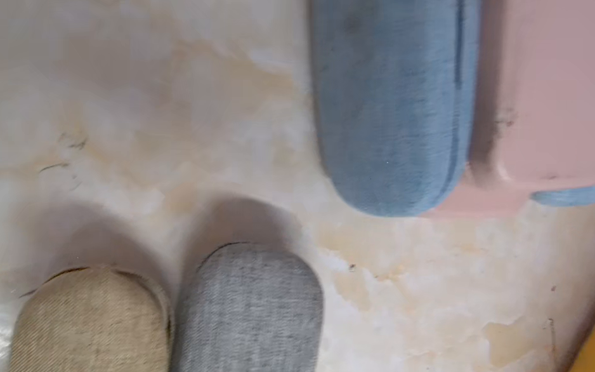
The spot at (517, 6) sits 16.4 centimetres from the camera.
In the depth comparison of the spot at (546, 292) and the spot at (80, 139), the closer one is the spot at (80, 139).
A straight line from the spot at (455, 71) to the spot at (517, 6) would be 2.9 centimetres long.
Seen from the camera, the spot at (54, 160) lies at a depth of 15.9 centimetres.
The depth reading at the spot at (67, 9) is 15.9 centimetres.
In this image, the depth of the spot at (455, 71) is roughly 15.8 centimetres.
